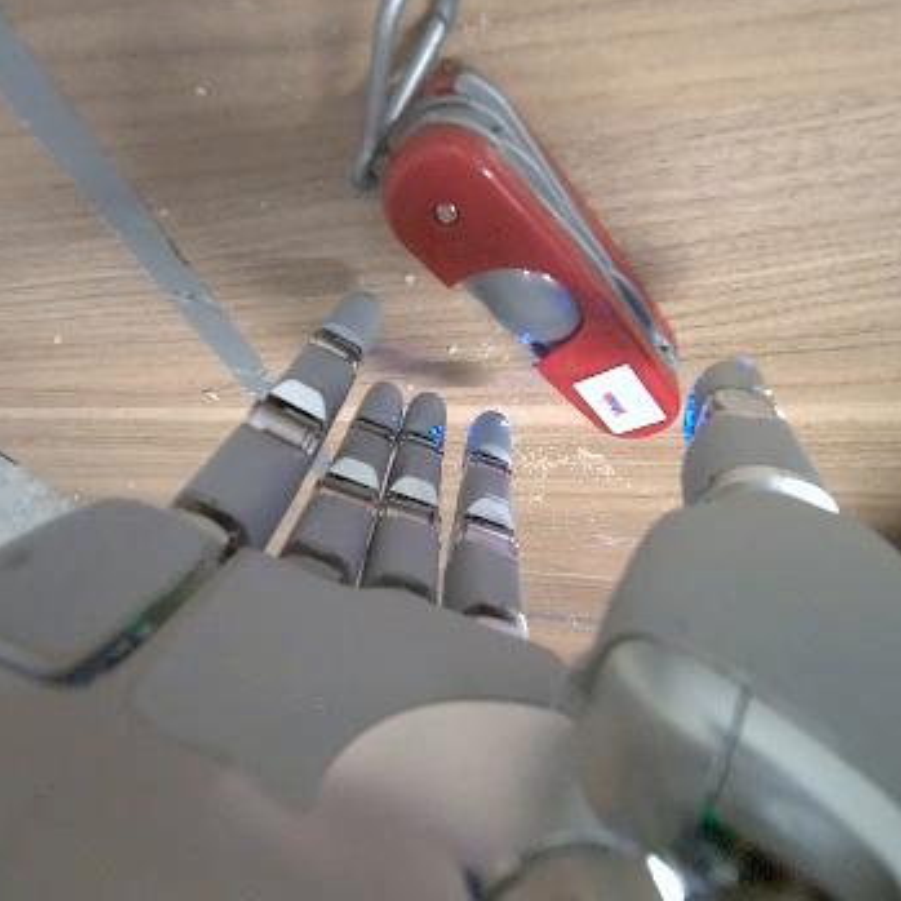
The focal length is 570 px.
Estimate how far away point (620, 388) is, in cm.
16.7
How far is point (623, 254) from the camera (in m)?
0.160
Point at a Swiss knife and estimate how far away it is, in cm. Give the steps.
Position in the image: (525, 267)
Opposite edges: (377, 26), (619, 434)
Size in the image = sqrt((619 - 377)**2 + (434 - 26)**2) = 474 px
True size ~ 12.0 cm
Distance = focal length * true size / size in the image = 570 * 12.0 / 474 = 14.4 cm
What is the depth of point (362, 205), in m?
0.162
